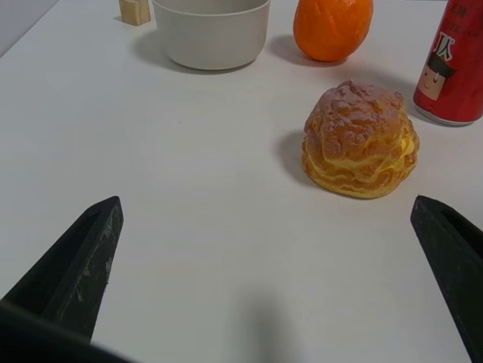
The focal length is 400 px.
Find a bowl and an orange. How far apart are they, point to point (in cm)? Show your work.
Bowl: at (212, 24), depth ~ 34.1 cm
Orange: at (332, 20), depth ~ 35.7 cm
Difference in the image plane ~ 10.8 cm
Depth difference = 35.7 - 34.1 = 1.6 cm
Straight-line distance = sqrt(difference in the image plane**2 + depth difference**2) = sqrt(10.8**2 + 1.6**2) = 10.9 cm
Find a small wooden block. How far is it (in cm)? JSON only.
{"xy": [135, 12], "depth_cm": 46.1}
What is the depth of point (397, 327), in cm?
19.2
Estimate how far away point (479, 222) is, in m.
0.242
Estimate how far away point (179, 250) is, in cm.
22.6
